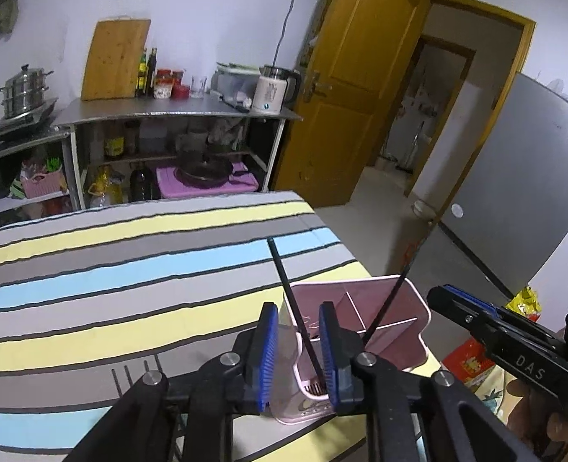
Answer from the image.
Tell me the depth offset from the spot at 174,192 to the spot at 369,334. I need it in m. -0.96
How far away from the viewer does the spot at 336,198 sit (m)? 2.06
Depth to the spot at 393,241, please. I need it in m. 1.92
